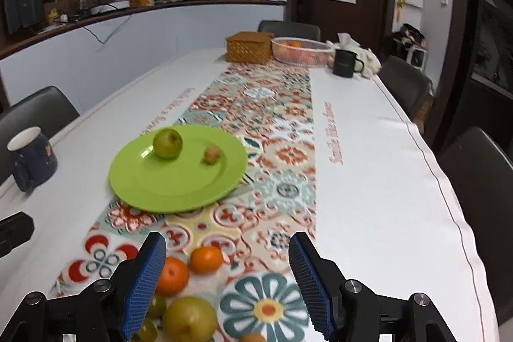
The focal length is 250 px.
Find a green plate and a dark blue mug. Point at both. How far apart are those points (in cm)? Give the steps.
Green plate: pixel (152, 183), depth ~ 36.8 cm
Dark blue mug: pixel (32, 154), depth ~ 33.9 cm
Offset in the image plane ~ 23.0 cm
Depth offset = 36.8 - 33.9 = 2.9 cm
Distance = sqrt(offset in the image plane**2 + depth offset**2) = sqrt(23.0**2 + 2.9**2) = 23.2 cm
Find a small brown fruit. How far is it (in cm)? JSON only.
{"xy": [211, 155], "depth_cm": 39.1}
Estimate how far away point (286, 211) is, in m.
0.326
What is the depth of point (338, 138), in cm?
46.9
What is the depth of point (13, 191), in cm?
35.9
